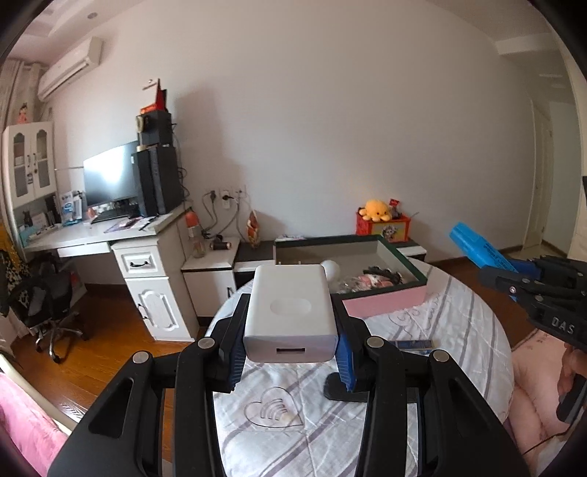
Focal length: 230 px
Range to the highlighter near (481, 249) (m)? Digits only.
0.138
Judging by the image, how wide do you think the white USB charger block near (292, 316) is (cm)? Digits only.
3.7
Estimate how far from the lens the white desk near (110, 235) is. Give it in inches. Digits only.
34.0
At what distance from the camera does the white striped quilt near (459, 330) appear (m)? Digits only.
0.286
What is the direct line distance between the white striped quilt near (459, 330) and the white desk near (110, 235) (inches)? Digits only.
51.9
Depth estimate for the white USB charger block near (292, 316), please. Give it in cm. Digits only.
9.1
